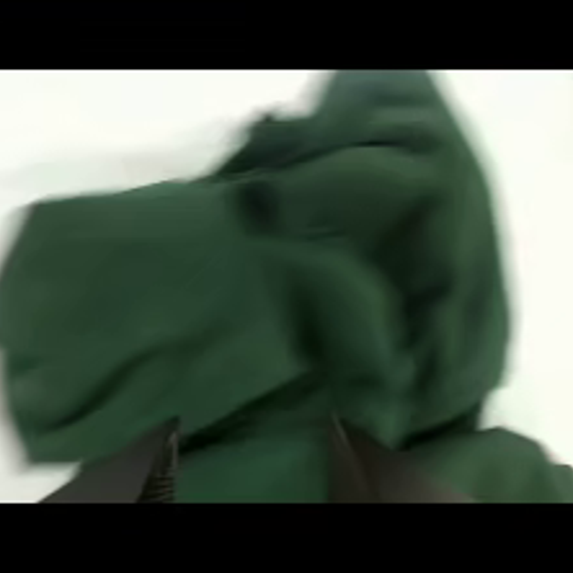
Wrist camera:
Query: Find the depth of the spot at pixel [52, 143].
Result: Approx. 34.5 centimetres.
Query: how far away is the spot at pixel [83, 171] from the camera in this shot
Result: Approx. 34.5 centimetres.
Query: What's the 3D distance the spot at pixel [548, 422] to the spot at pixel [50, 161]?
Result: Approx. 33.6 centimetres.
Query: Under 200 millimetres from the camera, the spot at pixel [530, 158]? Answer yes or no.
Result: No.
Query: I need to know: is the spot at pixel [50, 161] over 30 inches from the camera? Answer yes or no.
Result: No.
